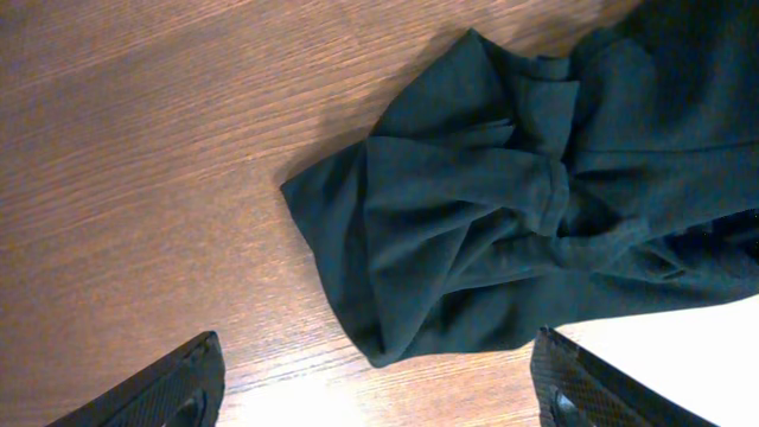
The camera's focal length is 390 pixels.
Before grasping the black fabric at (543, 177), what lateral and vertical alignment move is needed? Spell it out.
Nine centimetres right, then zero centimetres up.
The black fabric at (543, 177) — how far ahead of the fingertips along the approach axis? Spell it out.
Twelve centimetres.
